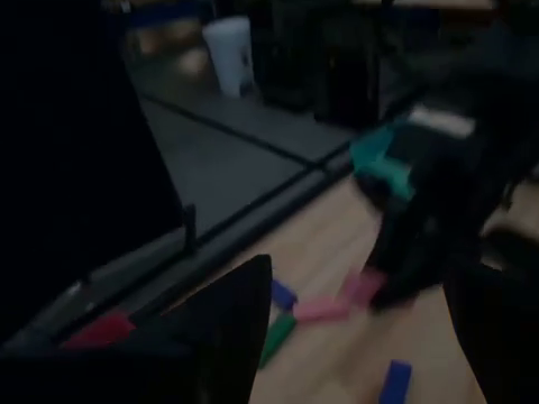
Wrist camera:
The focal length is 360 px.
Input: Which way do you tap the blue block at (395, 386), left or right in this view, to close the gap between it and the green block at (281, 329)?
Output: left
Input: Suppose the planner mirrors the frame horizontally. Which side, left or right, holds the blue block at (395, 386)?
Output: left
